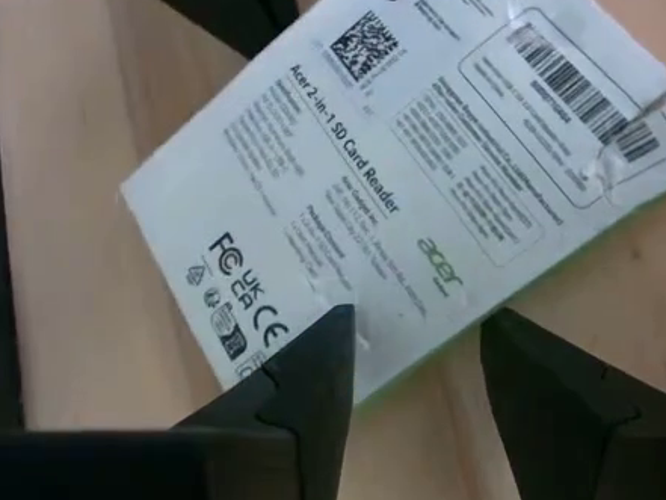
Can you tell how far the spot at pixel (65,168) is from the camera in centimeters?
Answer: 16.9 cm
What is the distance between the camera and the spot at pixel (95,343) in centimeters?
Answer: 15.2 cm
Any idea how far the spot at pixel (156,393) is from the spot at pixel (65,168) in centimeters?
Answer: 8.2 cm
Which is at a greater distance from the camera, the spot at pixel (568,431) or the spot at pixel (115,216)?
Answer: the spot at pixel (115,216)
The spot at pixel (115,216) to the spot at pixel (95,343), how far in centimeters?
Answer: 3.8 cm
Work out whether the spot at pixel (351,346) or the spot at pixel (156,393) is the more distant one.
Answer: the spot at pixel (156,393)
